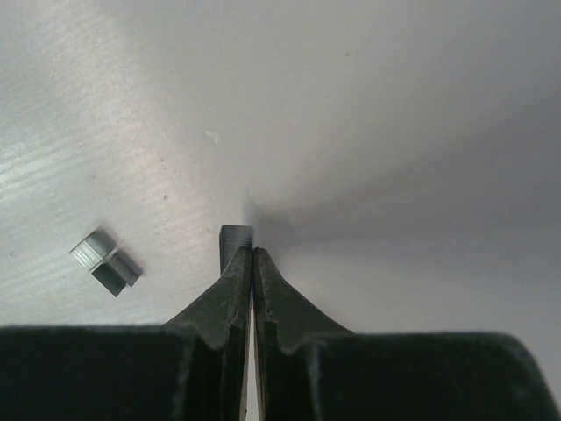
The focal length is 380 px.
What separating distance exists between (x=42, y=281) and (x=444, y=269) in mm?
192

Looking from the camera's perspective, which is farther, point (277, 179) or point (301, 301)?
point (277, 179)

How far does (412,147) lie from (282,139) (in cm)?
4.5

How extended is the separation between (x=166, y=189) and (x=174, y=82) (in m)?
0.04

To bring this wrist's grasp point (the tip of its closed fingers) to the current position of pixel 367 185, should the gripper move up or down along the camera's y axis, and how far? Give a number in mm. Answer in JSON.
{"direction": "up", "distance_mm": 26}

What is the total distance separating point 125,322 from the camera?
0.19 m

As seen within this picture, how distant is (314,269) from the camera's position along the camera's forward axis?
160 millimetres

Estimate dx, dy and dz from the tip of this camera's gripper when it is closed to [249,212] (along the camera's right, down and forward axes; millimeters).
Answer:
(-1, -16, 3)

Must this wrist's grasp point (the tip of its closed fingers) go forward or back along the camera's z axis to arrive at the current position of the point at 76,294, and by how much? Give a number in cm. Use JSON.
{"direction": "forward", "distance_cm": 3.9}

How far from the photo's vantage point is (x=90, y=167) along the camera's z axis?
0.503ft

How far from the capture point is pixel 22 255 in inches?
7.16

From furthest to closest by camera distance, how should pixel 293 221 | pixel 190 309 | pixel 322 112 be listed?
pixel 293 221 > pixel 322 112 > pixel 190 309

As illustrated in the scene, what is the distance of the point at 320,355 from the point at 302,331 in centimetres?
4.2

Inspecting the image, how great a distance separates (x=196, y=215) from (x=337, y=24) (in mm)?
88

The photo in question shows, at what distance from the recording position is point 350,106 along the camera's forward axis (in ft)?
0.42

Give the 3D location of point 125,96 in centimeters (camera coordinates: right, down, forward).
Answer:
(-5.8, -4.3, 13.8)

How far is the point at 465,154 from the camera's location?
0.13m

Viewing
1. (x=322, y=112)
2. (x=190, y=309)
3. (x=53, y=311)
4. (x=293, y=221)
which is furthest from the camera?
(x=53, y=311)

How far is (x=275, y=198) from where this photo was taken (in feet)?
0.48

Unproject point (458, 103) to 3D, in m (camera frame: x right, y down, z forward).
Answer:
(0.057, -0.034, 0.124)

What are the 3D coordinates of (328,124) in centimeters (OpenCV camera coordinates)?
(1.6, -3.0, 13.2)

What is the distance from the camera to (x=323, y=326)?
7.6 centimetres

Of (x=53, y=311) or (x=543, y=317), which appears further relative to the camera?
(x=53, y=311)

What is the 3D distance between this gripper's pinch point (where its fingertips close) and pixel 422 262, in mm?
67

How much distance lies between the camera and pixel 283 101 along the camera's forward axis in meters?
0.13

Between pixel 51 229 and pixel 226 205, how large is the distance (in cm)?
9.0
